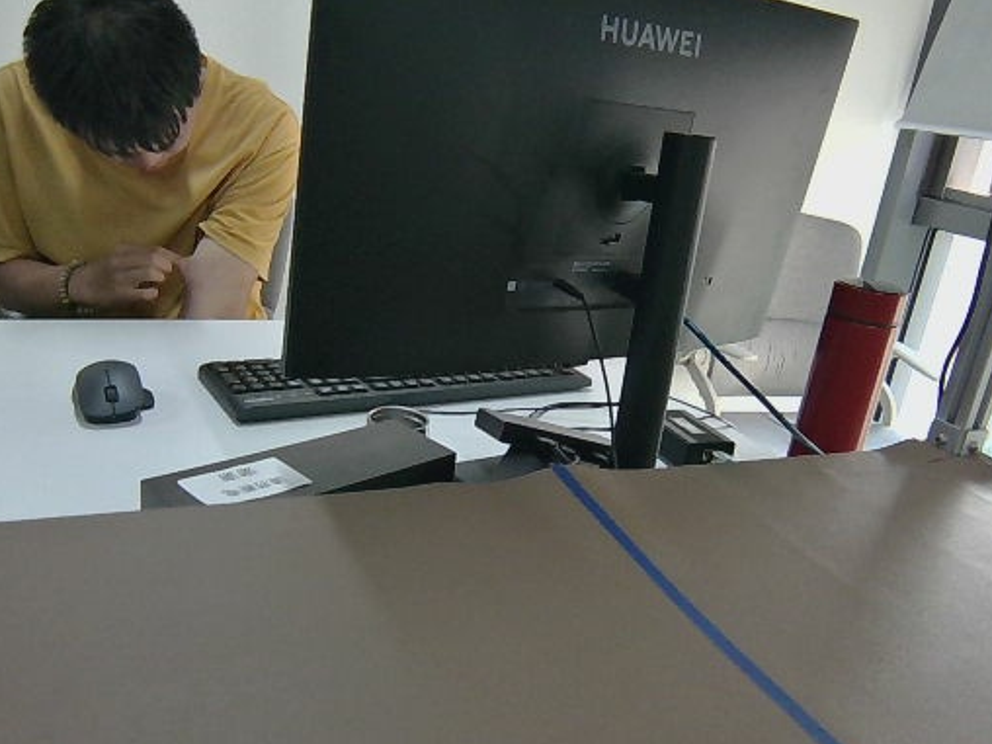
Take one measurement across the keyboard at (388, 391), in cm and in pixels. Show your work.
Actual size ≈ 35.0 cm
Edge pixels: (209, 391), (569, 391)
Size in pixels = 569 - 209 = 360 px
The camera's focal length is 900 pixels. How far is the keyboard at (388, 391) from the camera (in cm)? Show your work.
Depth = focal length × actual size / size in pixels = 900 × 35.0 / 360 = 87.5 cm
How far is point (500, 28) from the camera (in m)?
0.601
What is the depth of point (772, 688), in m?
0.432
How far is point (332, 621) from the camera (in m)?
0.414
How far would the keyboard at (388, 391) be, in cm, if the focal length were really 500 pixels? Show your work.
Depth = focal length × actual size / size in pixels = 500 × 35.0 / 360 = 48.6 cm
